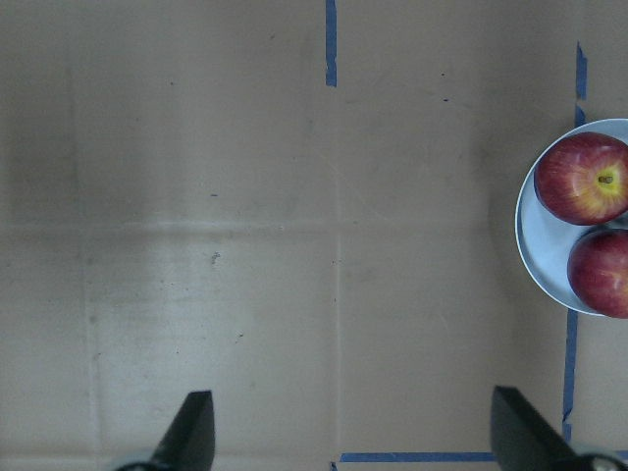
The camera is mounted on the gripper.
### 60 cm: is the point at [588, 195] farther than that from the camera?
no

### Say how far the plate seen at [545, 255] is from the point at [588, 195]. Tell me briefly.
That's roughly 8.4 cm.

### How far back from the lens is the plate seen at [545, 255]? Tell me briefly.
42.9 cm, roughly.

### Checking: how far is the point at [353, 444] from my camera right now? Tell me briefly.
The camera is 46.2 cm from the point at [353, 444].

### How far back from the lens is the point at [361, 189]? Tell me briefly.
Roughly 43.6 cm from the viewpoint.

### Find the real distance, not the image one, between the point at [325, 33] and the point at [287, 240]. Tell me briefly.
Roughly 19.7 cm in a straight line.

